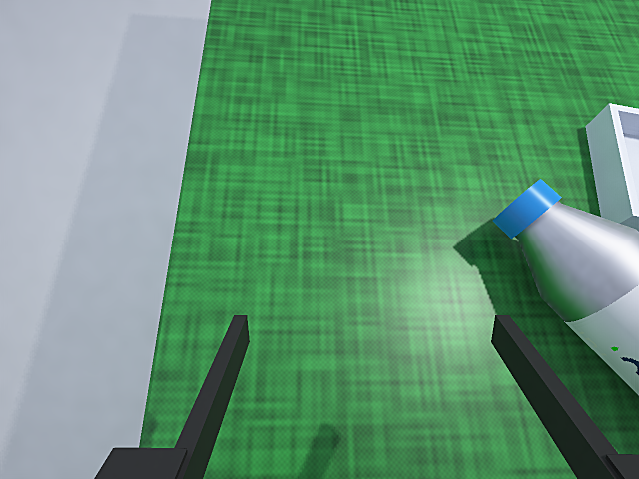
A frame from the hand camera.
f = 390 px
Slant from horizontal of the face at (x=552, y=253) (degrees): 65
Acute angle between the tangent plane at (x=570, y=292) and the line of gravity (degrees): 16
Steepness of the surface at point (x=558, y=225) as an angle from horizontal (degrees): 34
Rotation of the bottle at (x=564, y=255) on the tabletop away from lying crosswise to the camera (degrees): 52
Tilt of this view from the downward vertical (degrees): 25
